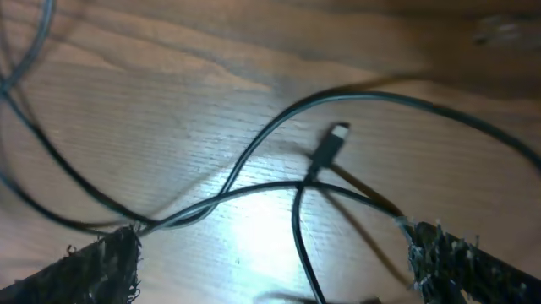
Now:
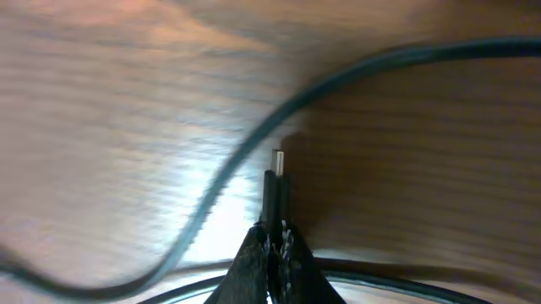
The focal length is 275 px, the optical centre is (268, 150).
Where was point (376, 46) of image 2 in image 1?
[323, 90]
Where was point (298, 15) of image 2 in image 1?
[284, 74]
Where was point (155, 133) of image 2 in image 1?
[207, 133]
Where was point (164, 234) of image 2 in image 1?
[212, 188]
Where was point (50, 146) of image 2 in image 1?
[144, 139]
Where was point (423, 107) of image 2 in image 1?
[347, 121]
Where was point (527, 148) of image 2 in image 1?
[396, 141]
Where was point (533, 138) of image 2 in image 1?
[398, 136]
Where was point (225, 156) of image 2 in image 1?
[246, 145]
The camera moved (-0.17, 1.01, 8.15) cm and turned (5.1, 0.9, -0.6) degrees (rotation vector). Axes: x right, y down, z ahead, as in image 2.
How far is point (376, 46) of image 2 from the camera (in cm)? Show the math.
In image 1: (323, 90)
Lens distortion: small
With the camera's turn undone = (323, 90) rotated by (-5.1, -0.9, 0.6) degrees = (318, 116)
Shift in y = 116 - 46 = 70 px
Pixels from centre = 116 - 150 = -34 px
Depth = (focal length * move down - pixels from centre * move ahead) / shift = (275 * 1.01 - (-34) * 8.15) / 70 = (277.75 - (-277.1)) / 70 = 554.85 / 70 = 7.9 cm
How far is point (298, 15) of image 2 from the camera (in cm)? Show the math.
In image 1: (284, 74)
Lens distortion: small
With the camera's turn undone = (284, 74) rotated by (-5.1, -0.9, 0.6) degrees = (280, 100)
Shift in y = 100 - 15 = 85 px
Pixels from centre = 100 - 150 = -50 px
Depth = (focal length * move down - pixels from centre * move ahead) / shift = (275 * 1.01 - (-50) * 8.15) / 85 = (277.75 - (-407.5)) / 85 = 685.25 / 85 = 8.1 cm
